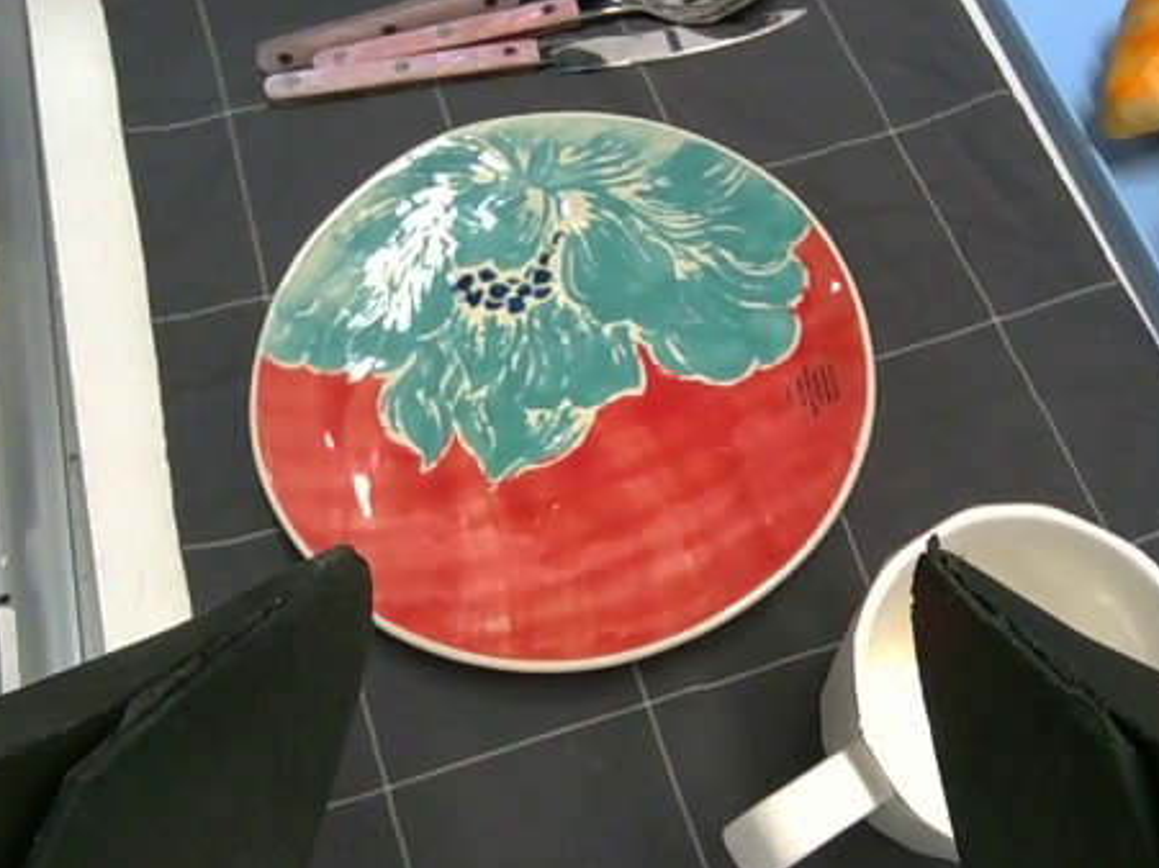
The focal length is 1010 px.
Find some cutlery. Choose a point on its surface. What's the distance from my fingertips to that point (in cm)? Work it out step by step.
Where the fingertips would meet: at (641, 574), depth ~ 14.9 cm
Cutlery: at (669, 42), depth ~ 43.8 cm
Forward = object depth - fingertip depth = 43.8 - 14.9 = 28.9 cm
Right of the fingertips ~ 0.0 cm
Down from the fingertips ~ -20.0 cm
Total distance = sqrt(forward**2 + right**2 + down**2) = sqrt(28.9**2 + 0.0**2 + (-20.0)**2) = 35.1 cm
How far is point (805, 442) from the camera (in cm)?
35.1
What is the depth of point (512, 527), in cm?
34.8
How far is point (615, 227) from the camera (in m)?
0.391
